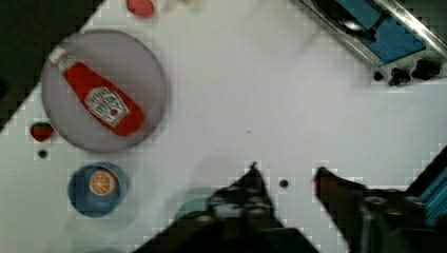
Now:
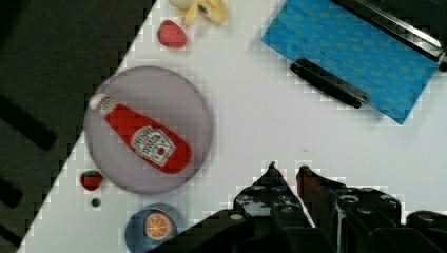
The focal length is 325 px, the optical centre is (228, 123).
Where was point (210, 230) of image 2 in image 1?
on the gripper
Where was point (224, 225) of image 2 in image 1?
on the gripper
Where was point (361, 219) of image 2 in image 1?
on the gripper
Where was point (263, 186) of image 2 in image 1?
on the gripper
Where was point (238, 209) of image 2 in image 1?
on the gripper
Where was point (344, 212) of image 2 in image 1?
on the gripper
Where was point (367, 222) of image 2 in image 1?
on the gripper
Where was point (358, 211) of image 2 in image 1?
on the gripper
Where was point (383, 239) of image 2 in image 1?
on the gripper
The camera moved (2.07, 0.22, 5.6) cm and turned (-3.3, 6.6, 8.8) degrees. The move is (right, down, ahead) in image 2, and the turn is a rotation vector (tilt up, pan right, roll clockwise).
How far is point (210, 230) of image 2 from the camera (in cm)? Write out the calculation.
Same point in image 1: it moves with the camera, so can't triangulate
Depth by eye ≈ 10.8 cm
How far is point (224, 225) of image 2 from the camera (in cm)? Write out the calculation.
Same point in image 1: it moves with the camera, so can't triangulate
Depth by eye ≈ 11.0 cm
